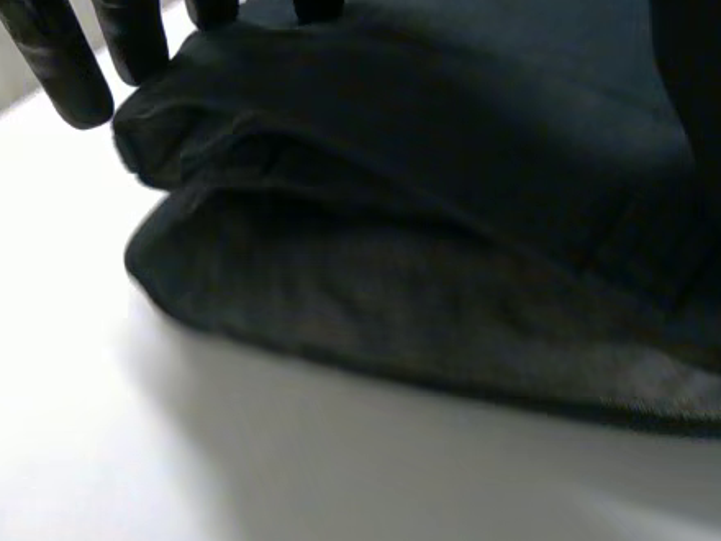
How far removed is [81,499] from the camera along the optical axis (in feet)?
0.921

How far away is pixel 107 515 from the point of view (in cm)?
27.3

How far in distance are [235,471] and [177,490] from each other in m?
0.026

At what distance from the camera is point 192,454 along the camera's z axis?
28.4 centimetres

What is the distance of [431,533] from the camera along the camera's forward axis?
0.241 metres

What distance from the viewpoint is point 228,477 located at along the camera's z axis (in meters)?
0.273

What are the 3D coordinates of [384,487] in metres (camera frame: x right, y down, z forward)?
(0.009, 0.087, 0.257)

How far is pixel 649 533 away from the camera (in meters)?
0.227

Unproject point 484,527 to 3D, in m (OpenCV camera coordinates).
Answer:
(0.046, 0.095, 0.239)

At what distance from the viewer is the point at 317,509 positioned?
0.842 ft

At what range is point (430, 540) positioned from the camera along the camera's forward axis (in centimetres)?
24.0

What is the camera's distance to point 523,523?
0.237m

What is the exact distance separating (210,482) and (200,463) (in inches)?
0.45

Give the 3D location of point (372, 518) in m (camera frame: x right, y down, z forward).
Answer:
(0.005, 0.096, 0.249)
